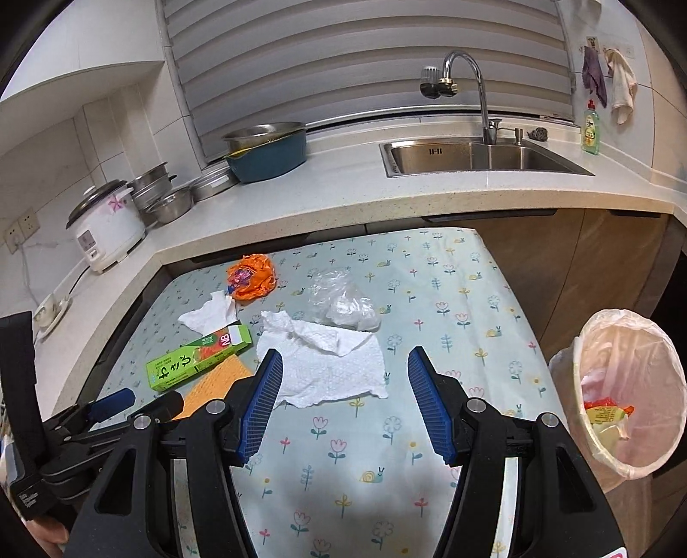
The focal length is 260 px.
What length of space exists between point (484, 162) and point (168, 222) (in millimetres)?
1079

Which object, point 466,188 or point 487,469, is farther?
point 466,188

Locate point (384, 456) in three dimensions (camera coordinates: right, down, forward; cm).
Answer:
(3.4, 14.3, 19.2)

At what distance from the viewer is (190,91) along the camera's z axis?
2.421 feet

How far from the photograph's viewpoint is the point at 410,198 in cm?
42.2

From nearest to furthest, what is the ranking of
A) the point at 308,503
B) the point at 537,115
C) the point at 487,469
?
the point at 487,469, the point at 308,503, the point at 537,115

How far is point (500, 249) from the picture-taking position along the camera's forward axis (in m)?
0.482

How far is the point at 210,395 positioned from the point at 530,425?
304 millimetres

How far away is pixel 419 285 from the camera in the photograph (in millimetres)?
345

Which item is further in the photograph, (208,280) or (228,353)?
(208,280)

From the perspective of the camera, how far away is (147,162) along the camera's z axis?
86.1 centimetres

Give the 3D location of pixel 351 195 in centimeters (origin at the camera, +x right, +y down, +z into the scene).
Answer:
(1.1, -17.2, 47.0)

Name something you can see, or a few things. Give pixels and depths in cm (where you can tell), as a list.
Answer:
- lined bin (623, 395)
- big paper towel (329, 365): 27.0 cm
- flowered tablecloth (430, 301): 31.9 cm

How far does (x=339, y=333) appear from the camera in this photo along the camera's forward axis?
29.1 centimetres

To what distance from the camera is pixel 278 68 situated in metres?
0.710

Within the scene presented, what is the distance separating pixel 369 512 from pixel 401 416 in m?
0.093

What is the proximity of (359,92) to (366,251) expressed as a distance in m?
0.735

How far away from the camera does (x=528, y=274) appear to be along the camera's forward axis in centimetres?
51.8
